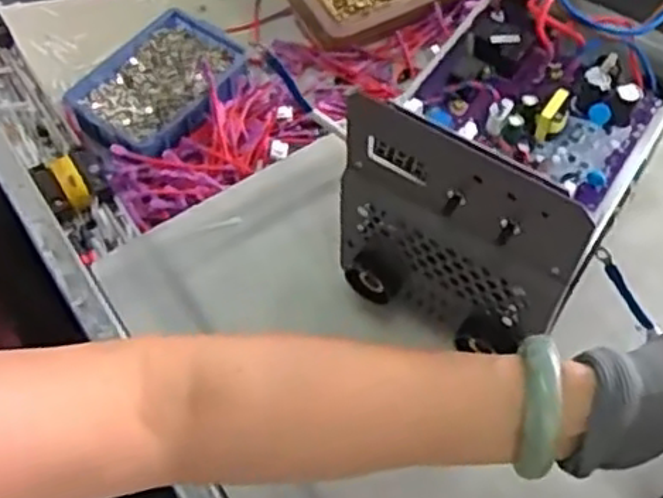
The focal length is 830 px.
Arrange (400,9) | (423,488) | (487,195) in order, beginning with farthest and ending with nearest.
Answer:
(400,9)
(423,488)
(487,195)

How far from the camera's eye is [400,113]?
44.6 centimetres

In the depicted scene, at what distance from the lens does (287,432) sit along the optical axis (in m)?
0.390

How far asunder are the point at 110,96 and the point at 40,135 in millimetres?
71

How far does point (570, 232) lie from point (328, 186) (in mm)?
265

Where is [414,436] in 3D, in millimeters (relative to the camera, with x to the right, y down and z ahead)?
(40, 90, 402)

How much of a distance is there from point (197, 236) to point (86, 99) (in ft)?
0.679

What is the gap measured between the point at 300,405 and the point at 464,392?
0.262 ft

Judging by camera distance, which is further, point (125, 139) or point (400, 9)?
point (400, 9)

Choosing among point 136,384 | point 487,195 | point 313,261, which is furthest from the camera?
point 313,261

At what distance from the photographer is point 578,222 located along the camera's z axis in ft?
1.404

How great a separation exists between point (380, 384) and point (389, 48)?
1.693 ft

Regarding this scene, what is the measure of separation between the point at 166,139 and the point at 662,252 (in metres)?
0.416

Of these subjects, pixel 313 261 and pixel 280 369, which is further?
pixel 313 261

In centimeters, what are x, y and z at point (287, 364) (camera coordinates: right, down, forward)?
(-2.0, 5.4, 39.3)

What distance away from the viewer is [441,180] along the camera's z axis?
470 mm

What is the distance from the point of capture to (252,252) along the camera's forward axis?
629mm

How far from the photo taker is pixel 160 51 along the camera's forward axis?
781mm

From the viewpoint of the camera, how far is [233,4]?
2.891 feet

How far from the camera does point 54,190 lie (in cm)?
70.0

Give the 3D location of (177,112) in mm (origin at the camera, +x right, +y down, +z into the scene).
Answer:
(-137, -122, 740)

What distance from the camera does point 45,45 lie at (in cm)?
84.9

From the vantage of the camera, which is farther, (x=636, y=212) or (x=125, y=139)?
(x=125, y=139)
